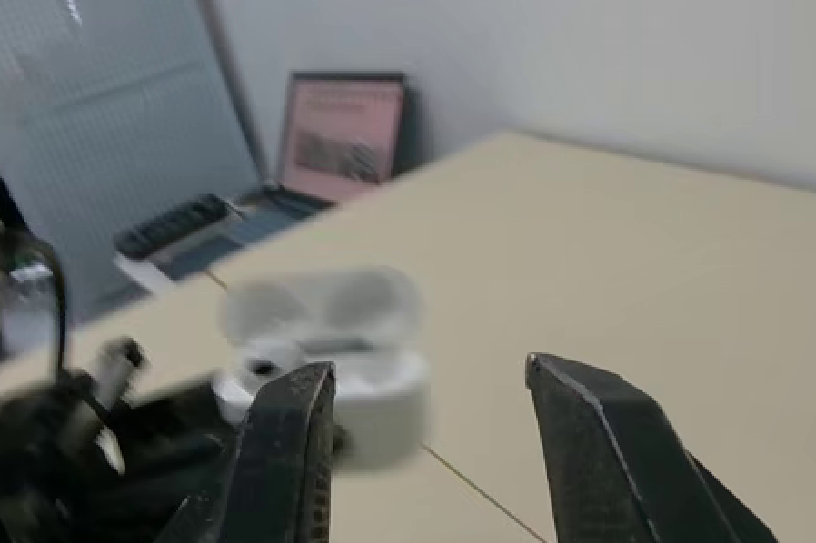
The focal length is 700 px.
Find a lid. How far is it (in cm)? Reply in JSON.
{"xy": [342, 309], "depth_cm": 18.4}
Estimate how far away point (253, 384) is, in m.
0.183
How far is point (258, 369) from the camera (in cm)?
18.7
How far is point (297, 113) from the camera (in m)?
1.191
